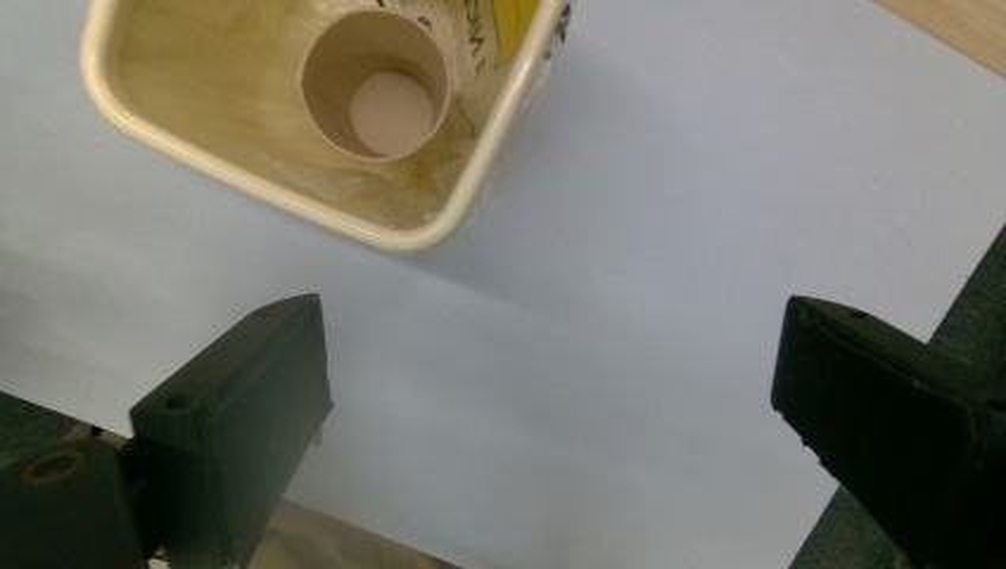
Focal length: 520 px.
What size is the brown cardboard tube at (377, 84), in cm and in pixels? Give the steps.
Physical size ≈ 7.7 cm
Edges: (325, 137), (429, 33)
Size in pixels = sqrt((429 - 325)^2 + (137 - 33)^2) = 147 px
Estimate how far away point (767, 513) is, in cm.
40.9
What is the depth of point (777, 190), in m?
0.358
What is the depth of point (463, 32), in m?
0.295
